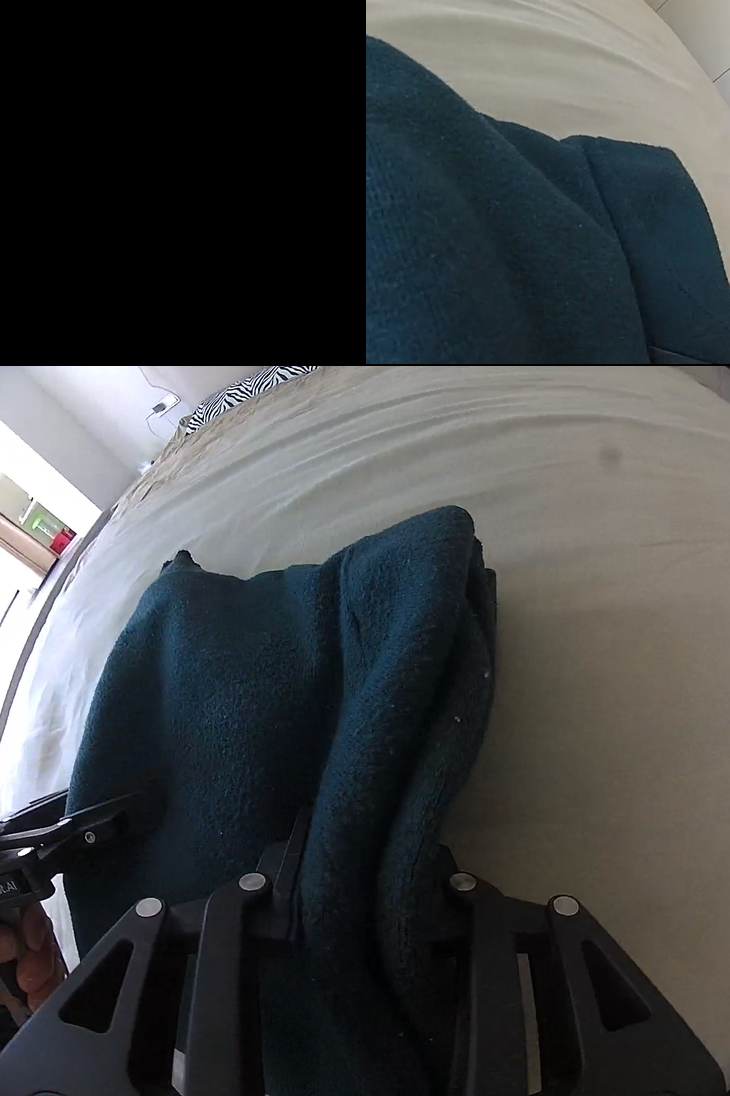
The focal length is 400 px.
With pixel column 389, row 333 as zero, what's the depth of pixel column 634, row 51? (in m)
Answer:
0.467
I want to know how far pixel column 431, row 354 is from pixel column 389, row 333. (in m)
Answer:
0.010
I wonder if pixel column 551, row 25 is further away from the camera than pixel column 403, row 276. Reply YES or NO.
Answer:
YES
